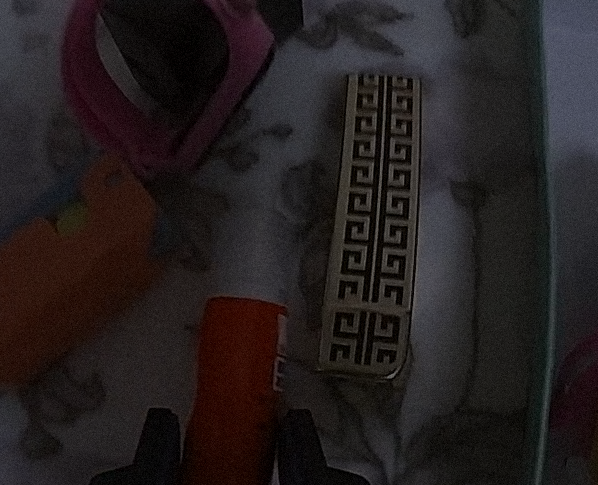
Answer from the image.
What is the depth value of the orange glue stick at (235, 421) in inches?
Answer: 4.3in
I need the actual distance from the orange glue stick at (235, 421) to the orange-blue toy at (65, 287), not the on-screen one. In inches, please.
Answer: 2.2in
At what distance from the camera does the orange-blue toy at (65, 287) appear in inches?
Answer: 5.1in
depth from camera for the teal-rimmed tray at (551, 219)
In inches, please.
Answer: 4.4in
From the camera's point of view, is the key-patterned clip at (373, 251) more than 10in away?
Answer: no
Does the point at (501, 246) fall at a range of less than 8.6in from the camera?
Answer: yes
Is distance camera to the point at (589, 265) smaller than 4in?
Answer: no
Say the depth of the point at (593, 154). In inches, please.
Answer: 5.7in
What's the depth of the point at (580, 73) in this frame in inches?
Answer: 6.1in
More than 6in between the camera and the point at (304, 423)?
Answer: no
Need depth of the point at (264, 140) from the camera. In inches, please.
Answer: 6.4in
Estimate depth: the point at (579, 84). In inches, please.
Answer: 6.1in
